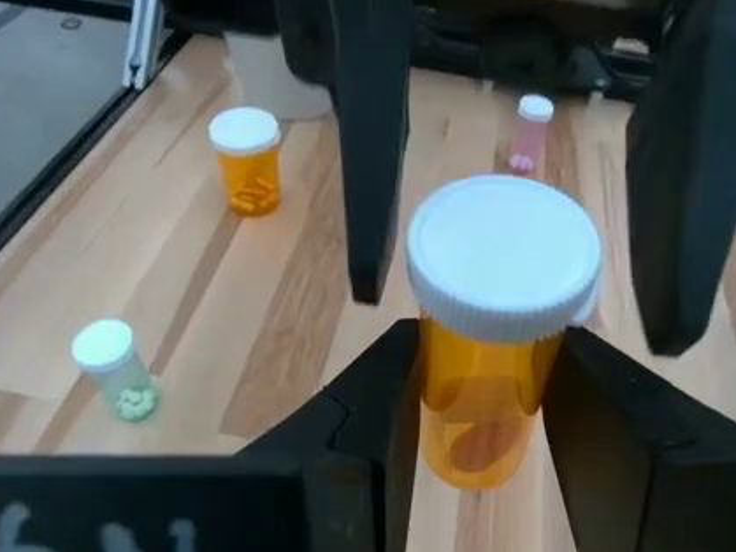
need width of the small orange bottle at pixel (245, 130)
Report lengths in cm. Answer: about 3.9 cm
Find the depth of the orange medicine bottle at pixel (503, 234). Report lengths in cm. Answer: about 8.1 cm
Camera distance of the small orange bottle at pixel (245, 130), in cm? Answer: about 37.8 cm
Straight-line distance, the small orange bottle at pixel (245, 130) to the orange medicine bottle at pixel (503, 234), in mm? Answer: about 332 mm
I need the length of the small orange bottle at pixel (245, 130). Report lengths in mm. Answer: about 76 mm
